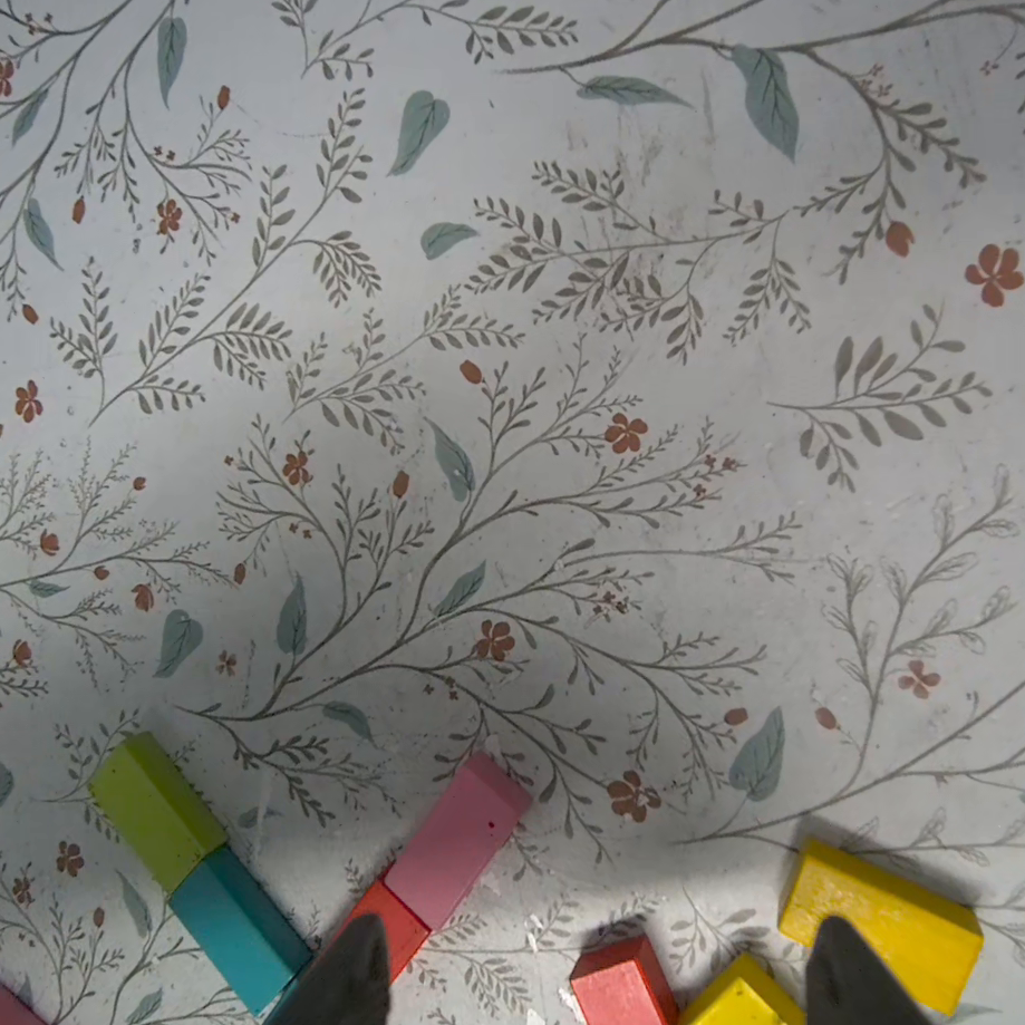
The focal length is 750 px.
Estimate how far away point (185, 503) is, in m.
0.324
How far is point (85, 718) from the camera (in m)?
0.347
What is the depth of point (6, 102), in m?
0.334
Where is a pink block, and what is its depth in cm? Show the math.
Pixel: (433, 874)
Endpoints: (410, 908), (504, 773)
Size in the image = √((504 − 410)² + (908 − 773)²) = 165 px
True size ≈ 6.4 cm
Distance = focal length × true size ÷ size in the image = 750 × 6.4 ÷ 165 = 29.1 cm
